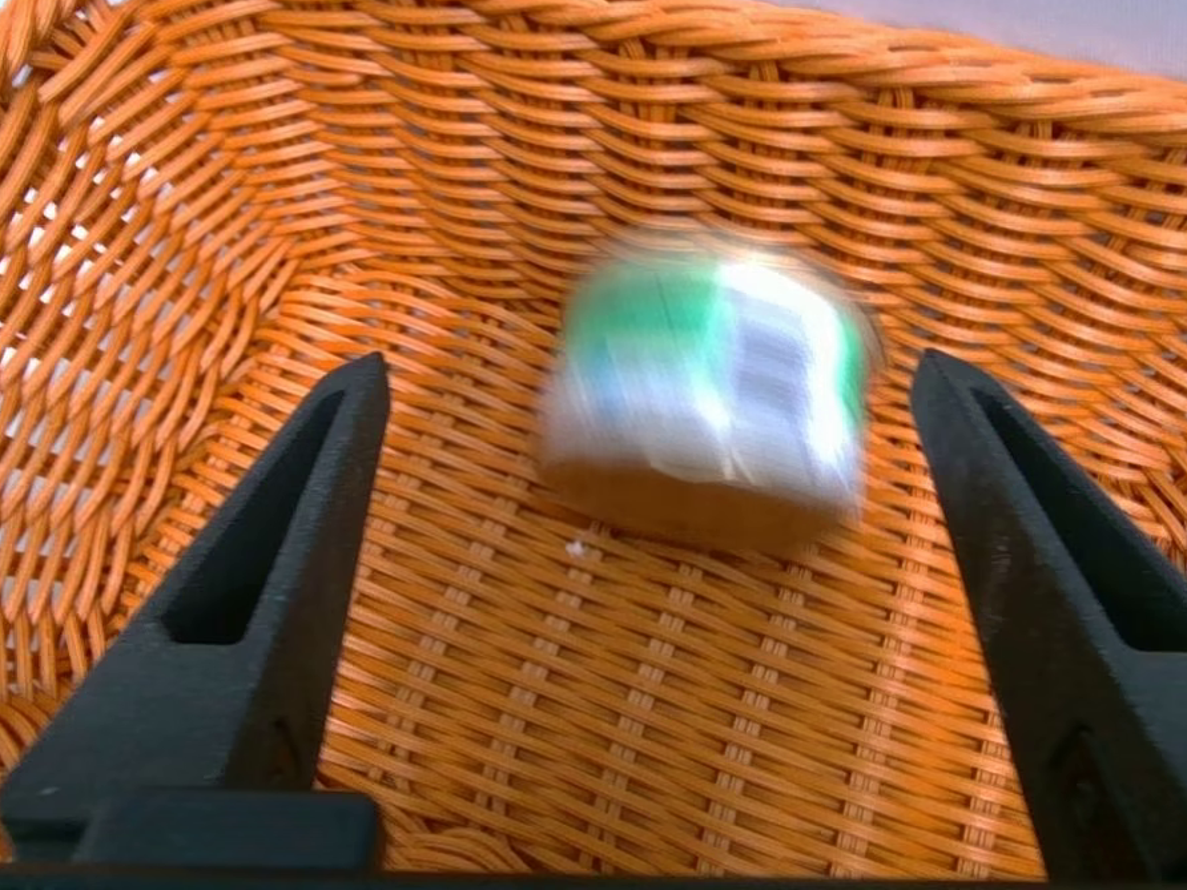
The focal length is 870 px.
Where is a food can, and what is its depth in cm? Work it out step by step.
Pixel: (704, 397)
Opposite edges: (556, 352), (865, 426)
Apparent size = √((865 − 556)² + (426 − 352)²) = 318 px
Actual size ≈ 6.1 cm
Distance from the camera = focal length × actual size ÷ apparent size = 870 × 6.1 ÷ 318 = 16.7 cm
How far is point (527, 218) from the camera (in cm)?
20.3
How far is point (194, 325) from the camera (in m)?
0.21
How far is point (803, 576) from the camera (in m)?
0.20
